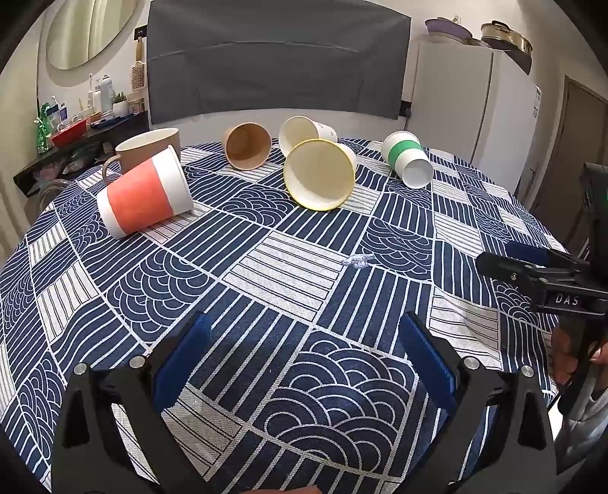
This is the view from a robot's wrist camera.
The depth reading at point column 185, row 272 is 6.5 inches.
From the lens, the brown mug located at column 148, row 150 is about 8.9 inches away.
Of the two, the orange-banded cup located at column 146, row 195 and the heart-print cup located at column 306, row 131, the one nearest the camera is the orange-banded cup.
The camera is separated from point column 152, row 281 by 6.1 inches.
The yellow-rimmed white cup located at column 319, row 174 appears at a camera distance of 9.3 inches.
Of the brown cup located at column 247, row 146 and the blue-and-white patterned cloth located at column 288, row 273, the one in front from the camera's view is the blue-and-white patterned cloth.
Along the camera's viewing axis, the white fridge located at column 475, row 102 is 23.3 inches out.
